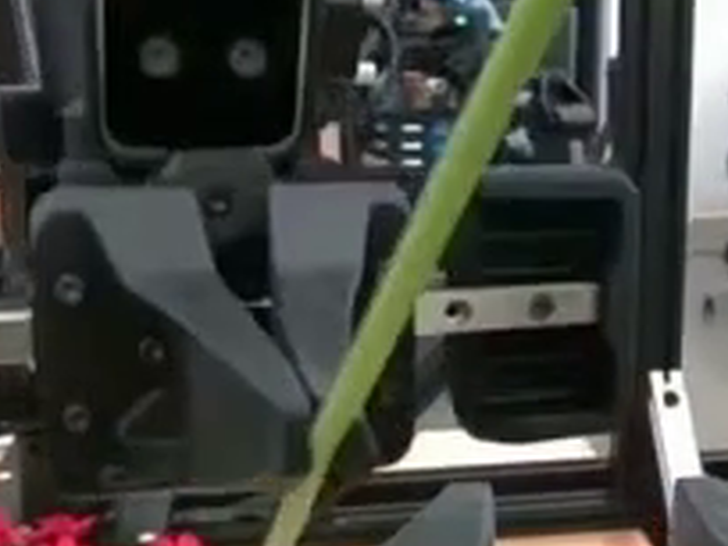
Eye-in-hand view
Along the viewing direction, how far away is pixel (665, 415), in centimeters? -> 68.5 centimeters
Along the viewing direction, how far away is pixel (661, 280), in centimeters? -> 68.3 centimeters
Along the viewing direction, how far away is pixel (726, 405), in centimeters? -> 309.0 centimeters
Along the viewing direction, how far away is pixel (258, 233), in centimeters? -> 24.7 centimeters
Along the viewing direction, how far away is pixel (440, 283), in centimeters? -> 26.0 centimeters
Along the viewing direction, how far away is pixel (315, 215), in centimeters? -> 22.9 centimeters
